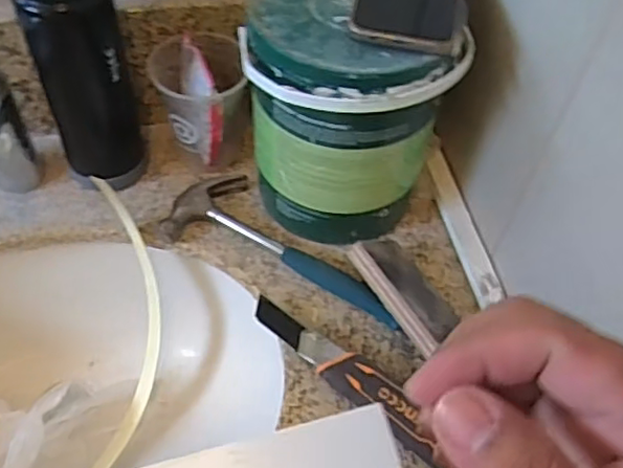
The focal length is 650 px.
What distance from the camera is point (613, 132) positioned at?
1.388ft

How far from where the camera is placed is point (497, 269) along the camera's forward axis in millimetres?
607

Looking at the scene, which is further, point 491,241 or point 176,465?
point 491,241

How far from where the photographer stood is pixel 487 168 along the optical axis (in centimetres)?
60.2

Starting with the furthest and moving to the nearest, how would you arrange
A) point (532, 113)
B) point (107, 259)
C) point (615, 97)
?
point (107, 259) → point (532, 113) → point (615, 97)

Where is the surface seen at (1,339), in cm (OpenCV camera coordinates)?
(-33.3, 11.4, 69.5)

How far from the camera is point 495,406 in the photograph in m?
0.188

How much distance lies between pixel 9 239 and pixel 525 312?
557 mm

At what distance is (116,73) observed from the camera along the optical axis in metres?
0.567

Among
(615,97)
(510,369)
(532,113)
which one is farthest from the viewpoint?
(532,113)

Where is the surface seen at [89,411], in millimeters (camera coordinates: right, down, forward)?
(-238, 191, 693)

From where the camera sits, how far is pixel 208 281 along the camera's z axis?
71.5 cm

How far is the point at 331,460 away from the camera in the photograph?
0.196m

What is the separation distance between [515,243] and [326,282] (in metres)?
0.174

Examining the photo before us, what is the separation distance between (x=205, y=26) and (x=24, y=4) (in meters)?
0.181

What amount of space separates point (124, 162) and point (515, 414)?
0.534m

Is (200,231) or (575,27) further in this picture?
(200,231)

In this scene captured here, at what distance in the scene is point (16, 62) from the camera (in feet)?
2.059

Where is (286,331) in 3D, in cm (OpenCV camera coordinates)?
(-2.2, 8.4, 56.3)

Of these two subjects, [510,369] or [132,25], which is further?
[132,25]

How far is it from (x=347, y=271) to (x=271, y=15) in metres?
0.249

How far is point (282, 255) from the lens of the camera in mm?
617

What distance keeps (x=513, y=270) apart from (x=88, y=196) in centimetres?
42.0
